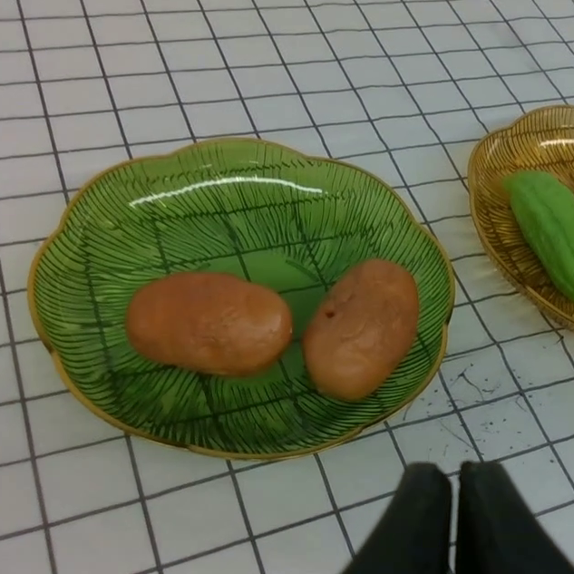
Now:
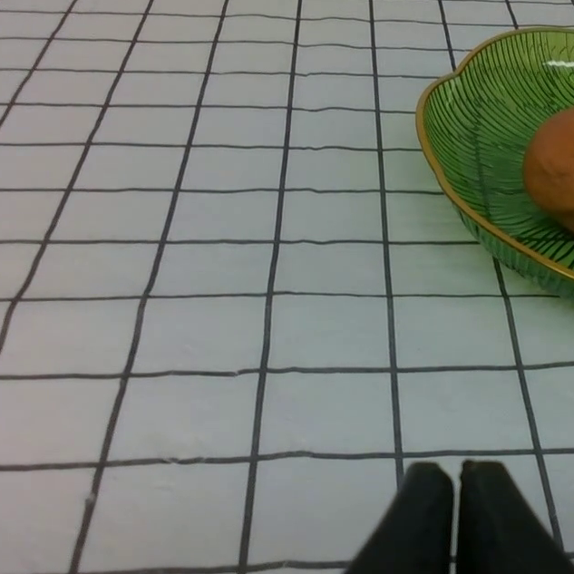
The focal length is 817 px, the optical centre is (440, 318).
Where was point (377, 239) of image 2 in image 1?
[15, 399]
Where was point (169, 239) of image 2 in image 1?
out of view
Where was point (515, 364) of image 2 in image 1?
[138, 497]
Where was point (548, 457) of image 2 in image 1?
[166, 570]
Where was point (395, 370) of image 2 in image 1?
[46, 525]
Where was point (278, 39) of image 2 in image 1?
out of view
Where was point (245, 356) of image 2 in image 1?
out of view
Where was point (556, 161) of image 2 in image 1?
[148, 333]
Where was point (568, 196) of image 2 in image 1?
[162, 355]
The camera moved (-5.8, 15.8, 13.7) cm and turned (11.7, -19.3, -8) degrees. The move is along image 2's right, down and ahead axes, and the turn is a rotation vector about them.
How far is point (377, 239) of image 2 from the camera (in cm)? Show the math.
Same point in image 1: (15, 399)
Lens distortion: small
Corrected for the turn = (15, 399) rotated by (-11.7, 19.3, 8) degrees = (297, 518)
Disparity in y = 518 - 239 = 279 px
Pixels from centre = 518 - 318 = 200 px
Depth = (focal length * move down - pixels from centre * move ahead) / disparity = (817 * 15.8 - 200 * 13.7) / 279 = (12908.6 - 2740) / 279 = 10168.6 / 279 = 36.4 cm
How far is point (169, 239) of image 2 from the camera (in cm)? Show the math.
Same point in image 1: out of view, so can't triangulate
Estimated depth ~ 35.5 cm
